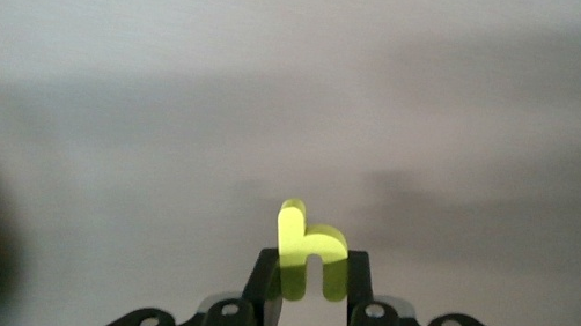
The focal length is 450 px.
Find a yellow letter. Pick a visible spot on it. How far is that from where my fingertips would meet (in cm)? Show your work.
Where the fingertips would meet: at (313, 289), depth ~ 16.4 cm
Yellow letter: at (300, 239), depth ~ 15.0 cm
Ahead = object depth - fingertip depth = 15.0 - 16.4 = -1.4 cm
Right of the fingertips ~ -0.3 cm
Down from the fingertips ~ -2.2 cm
Straight-line distance = sqrt(ahead**2 + right**2 + down**2) = sqrt((-1.4)**2 + (-0.3)**2 + (-2.2)**2) = 2.6 cm
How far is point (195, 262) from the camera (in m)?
0.218
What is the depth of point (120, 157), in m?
0.210
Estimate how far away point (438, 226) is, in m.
0.203
